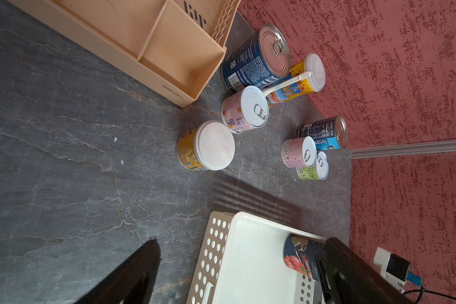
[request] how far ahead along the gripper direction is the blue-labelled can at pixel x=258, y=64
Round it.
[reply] 26 cm
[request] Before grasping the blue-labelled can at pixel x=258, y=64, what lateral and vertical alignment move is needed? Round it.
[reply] 3 cm right / 8 cm up
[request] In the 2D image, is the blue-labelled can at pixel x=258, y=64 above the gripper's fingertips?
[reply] yes
